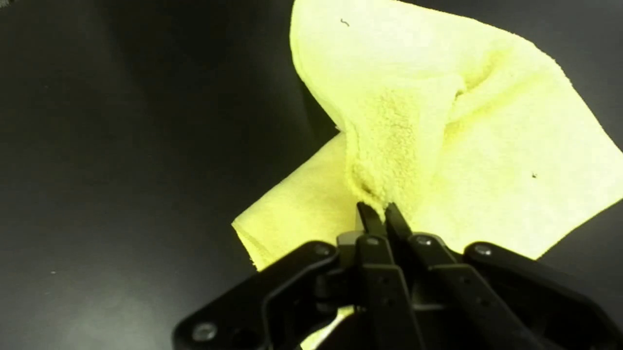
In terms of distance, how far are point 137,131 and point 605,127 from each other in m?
0.402

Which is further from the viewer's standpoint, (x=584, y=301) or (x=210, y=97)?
(x=210, y=97)

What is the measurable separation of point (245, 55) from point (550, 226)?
0.907 feet

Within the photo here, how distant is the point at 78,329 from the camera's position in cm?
28.6

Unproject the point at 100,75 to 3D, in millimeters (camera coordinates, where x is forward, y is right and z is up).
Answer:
(305, -182, 87)

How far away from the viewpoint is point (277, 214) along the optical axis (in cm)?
26.0

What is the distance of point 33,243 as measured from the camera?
292 mm

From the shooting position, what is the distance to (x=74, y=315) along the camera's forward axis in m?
0.287

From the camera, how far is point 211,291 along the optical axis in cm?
29.2

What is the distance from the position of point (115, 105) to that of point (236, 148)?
109 millimetres

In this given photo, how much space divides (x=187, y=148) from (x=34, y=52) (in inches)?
6.12

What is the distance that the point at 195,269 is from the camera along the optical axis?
29.3 cm

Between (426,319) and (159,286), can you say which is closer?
(426,319)

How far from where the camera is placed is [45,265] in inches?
11.43

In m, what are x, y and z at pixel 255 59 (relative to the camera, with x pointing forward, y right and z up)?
(0.309, -0.050, 0.102)

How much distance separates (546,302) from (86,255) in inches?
12.43

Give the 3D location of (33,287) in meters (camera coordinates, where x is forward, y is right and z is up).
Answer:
(0.288, -0.225, -0.089)

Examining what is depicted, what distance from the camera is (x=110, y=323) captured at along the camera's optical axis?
11.27 inches

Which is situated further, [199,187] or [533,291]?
[199,187]

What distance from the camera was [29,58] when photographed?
305mm

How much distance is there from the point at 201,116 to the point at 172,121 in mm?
24
